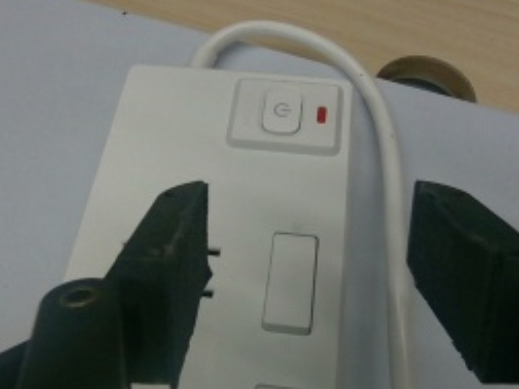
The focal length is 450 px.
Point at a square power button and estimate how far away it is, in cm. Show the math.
Pixel: (287, 112)
Edges: (231, 111), (340, 120)
Size in pixels = √((340 − 231)² + (120 − 111)²) = 109 px
True size ≈ 3.8 cm
Distance = focal length × true size ÷ size in pixels = 450 × 3.8 ÷ 109 = 15.7 cm
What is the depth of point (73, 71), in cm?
20.1
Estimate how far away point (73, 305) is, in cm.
6.4
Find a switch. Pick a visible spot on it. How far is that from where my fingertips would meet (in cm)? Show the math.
Where the fingertips would meet: at (304, 214), depth ≈ 11.2 cm
Switch: at (287, 303), depth ≈ 13.0 cm
Ahead = object depth − fingertip depth = 13.0 − 11.2 = 1.8 cm
Right of the fingertips ≈ -0.4 cm
Down from the fingertips ≈ 2.7 cm
Distance = √(ahead² + right² + down²) = √(1.8² + (-0.4)² + 2.7²) = 3.3 cm
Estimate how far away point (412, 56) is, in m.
0.23
